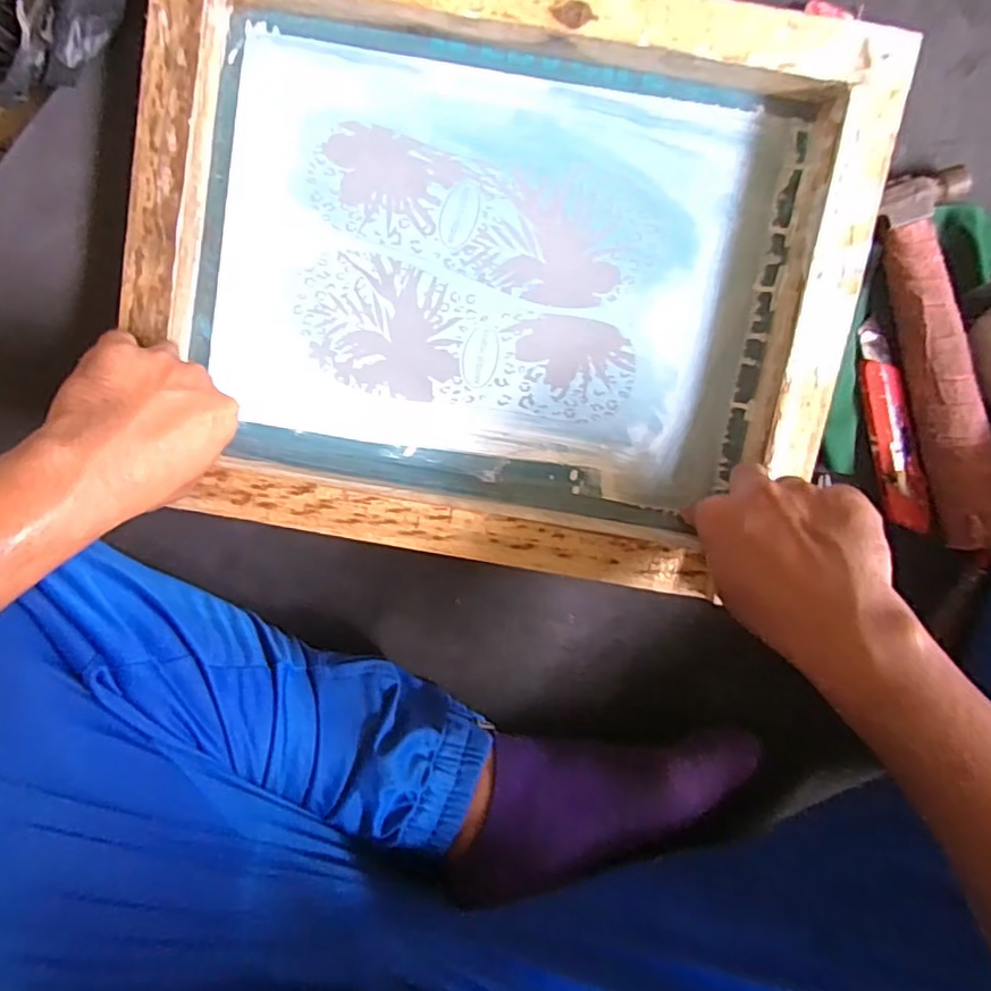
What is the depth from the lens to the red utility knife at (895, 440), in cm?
46.5
